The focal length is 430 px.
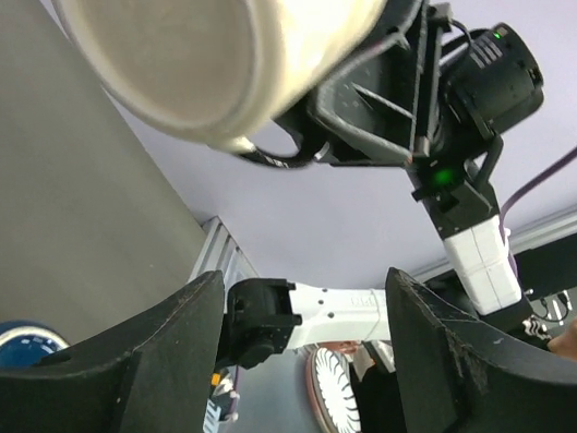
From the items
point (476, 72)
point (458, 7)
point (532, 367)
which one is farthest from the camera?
point (458, 7)

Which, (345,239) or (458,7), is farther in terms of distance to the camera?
(345,239)

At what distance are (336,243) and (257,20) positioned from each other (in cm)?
74.4

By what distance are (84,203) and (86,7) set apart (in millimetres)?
404

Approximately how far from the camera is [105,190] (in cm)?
53.6

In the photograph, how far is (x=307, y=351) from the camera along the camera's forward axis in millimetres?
903

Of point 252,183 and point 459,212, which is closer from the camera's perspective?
point 459,212

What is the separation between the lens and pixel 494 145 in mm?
327

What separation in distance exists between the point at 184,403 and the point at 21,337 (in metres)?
0.20

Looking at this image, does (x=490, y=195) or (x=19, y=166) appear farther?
(x=19, y=166)

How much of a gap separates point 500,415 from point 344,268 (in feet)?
2.68

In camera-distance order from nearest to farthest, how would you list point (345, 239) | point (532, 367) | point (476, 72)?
point (532, 367) < point (476, 72) < point (345, 239)

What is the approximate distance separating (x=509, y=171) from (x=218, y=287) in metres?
0.72

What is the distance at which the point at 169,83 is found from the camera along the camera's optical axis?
0.13 meters

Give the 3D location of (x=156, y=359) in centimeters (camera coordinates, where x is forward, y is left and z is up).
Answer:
(8.4, 2.6, -2.8)

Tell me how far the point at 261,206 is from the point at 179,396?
0.69 metres

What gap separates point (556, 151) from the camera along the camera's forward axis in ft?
2.31

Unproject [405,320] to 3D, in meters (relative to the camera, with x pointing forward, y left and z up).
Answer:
(0.115, -0.032, -0.028)

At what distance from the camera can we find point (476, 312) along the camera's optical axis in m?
0.51

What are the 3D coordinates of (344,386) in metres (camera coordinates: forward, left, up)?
(0.949, -0.126, -0.385)

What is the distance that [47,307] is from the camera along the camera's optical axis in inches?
15.09

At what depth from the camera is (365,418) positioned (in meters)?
0.93

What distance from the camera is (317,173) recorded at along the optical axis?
747 millimetres
